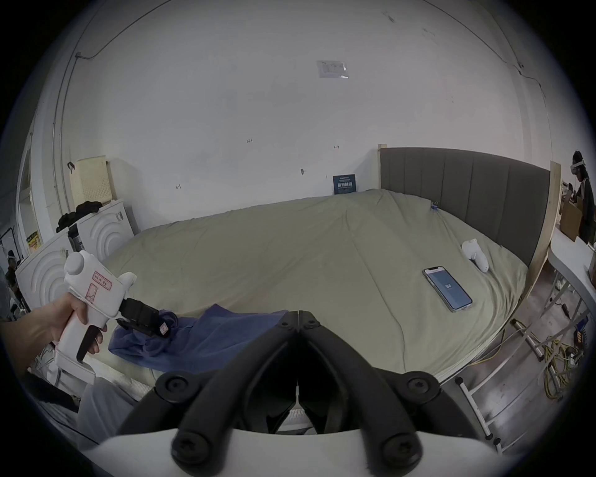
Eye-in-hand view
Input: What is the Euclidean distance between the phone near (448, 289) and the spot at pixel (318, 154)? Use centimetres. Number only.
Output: 114.4
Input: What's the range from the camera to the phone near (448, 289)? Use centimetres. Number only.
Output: 29.4
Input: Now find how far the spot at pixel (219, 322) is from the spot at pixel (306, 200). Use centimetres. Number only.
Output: 90.4
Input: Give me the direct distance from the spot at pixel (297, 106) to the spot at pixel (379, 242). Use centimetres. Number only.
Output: 108.6
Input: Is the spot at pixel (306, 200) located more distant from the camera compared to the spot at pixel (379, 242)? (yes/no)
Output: Yes.
